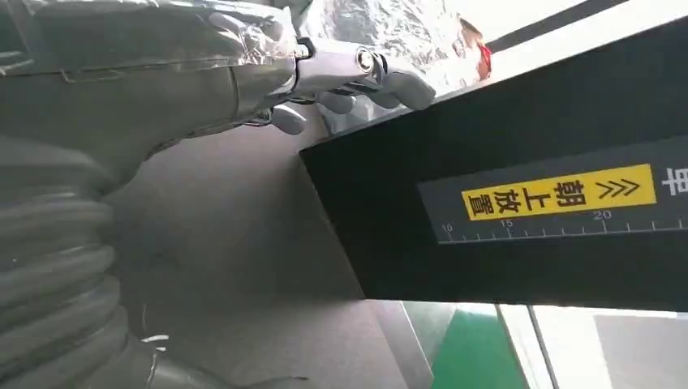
Query: Is the spot at pixel x=314, y=371 more than 34cm from where the picture was taken?
1) Yes
2) No
Result: 2
Query: Depth to the spot at pixel x=461, y=164, please.
1) 22.4cm
2) 36.3cm
Result: 1
Query: Which is nearer to us in this shot, the spot at pixel x=409, y=177 or the spot at pixel x=481, y=127?
1) the spot at pixel x=409, y=177
2) the spot at pixel x=481, y=127
Result: 2
Query: What's the spatial distance between the spot at pixel x=140, y=305 and the spot at pixel x=461, y=164?
1) 20.4cm
2) 7.2cm
3) 10.2cm
4) 14.4cm
Result: 1
Query: Next, the distance between the spot at pixel x=481, y=127 and the spot at pixel x=165, y=206.
1) 10.4cm
2) 36.3cm
3) 5.6cm
4) 19.4cm
Result: 4
Query: Please tell me the depth of the spot at pixel x=165, y=206 as seen from the camera.
1) 36.9cm
2) 20.5cm
Result: 2
Query: What's the camera's distance to the spot at pixel x=140, y=305?
1) 18.5cm
2) 9.1cm
Result: 1
